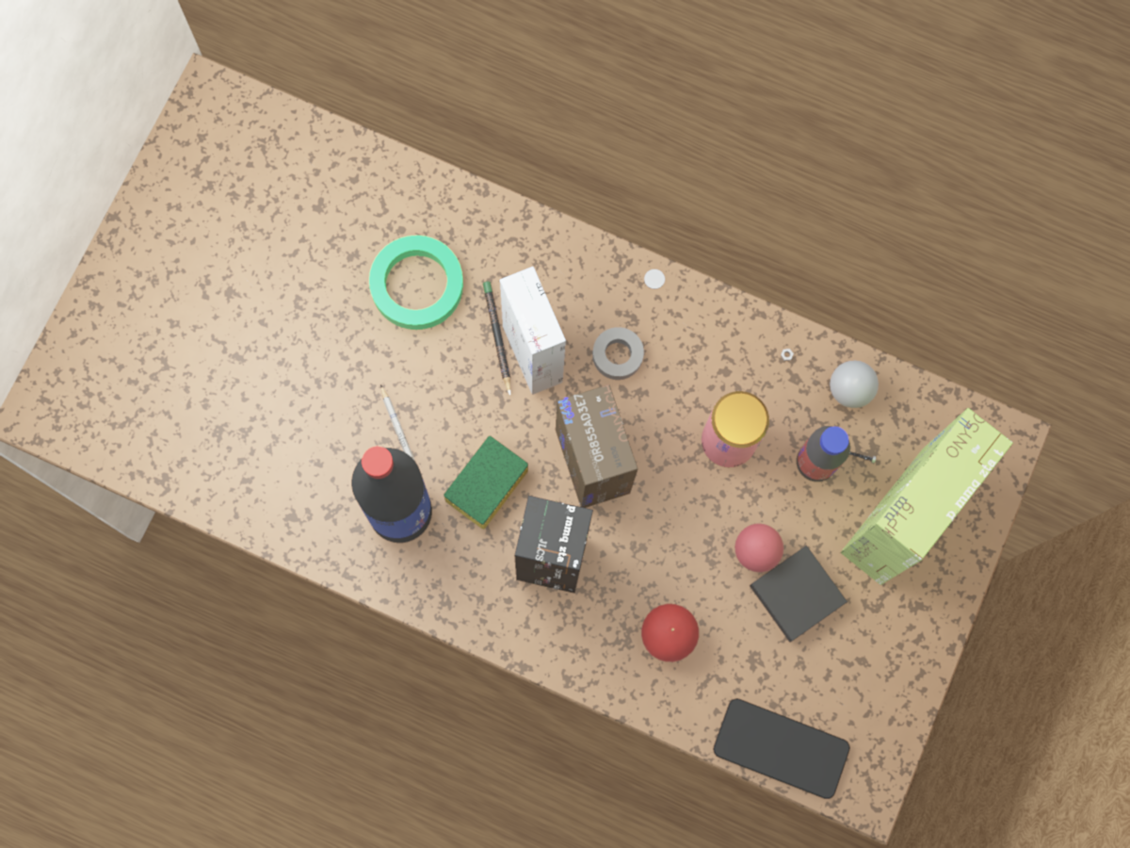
- camera depth of the pencil located at x=395, y=423: 198 cm
- depth of the box located at x=798, y=594: 193 cm
- depth of point x=526, y=321: 182 cm
- real distance the pencil located at x=395, y=423 to the box located at x=798, y=594: 51 cm
- how much farther point x=129, y=701 is than point x=576, y=668: 78 cm
- point x=502, y=722 observed depth: 271 cm
- true distance the phone located at x=782, y=748 to point x=526, y=321: 57 cm
- depth to the phone located at x=782, y=748: 191 cm
